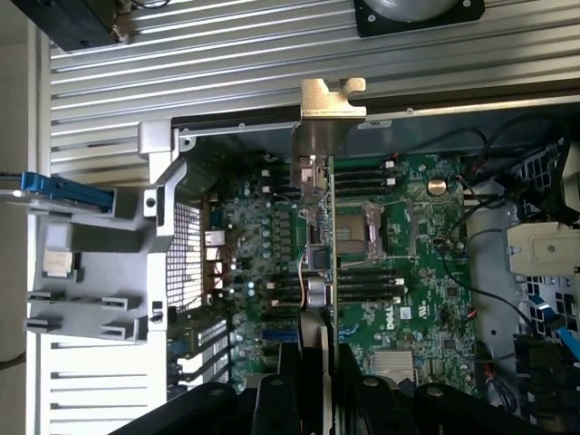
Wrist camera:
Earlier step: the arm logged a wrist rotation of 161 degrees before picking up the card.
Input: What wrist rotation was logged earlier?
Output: 161 degrees
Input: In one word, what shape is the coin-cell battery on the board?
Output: Round
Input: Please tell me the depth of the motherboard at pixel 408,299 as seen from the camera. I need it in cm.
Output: 41.0 cm
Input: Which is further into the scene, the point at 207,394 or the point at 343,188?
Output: The point at 343,188
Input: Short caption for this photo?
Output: Gripper holding a card above an open computer
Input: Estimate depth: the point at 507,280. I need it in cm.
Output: 40.8 cm
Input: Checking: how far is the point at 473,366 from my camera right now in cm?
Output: 39.3 cm
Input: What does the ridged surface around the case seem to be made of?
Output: It seems to be made of metal.
